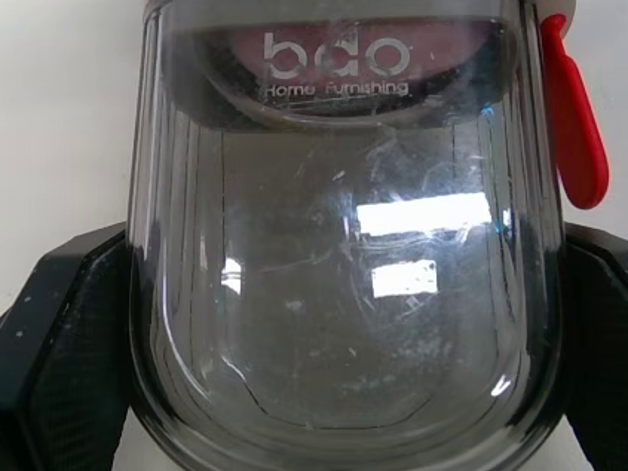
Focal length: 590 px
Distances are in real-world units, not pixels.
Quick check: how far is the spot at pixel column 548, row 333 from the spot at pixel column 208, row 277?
48 mm

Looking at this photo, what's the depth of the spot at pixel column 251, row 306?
83 mm

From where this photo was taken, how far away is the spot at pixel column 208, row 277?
83 mm

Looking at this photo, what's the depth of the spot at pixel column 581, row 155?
104 mm

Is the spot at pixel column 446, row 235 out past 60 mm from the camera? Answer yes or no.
yes

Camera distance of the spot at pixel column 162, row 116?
90 mm

